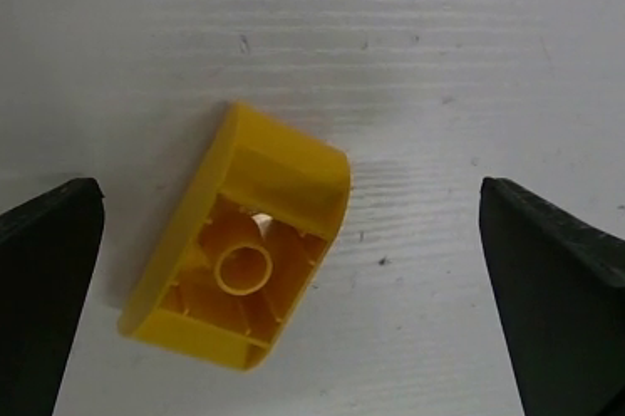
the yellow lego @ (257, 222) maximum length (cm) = 5.8
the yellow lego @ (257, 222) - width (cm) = 3.5
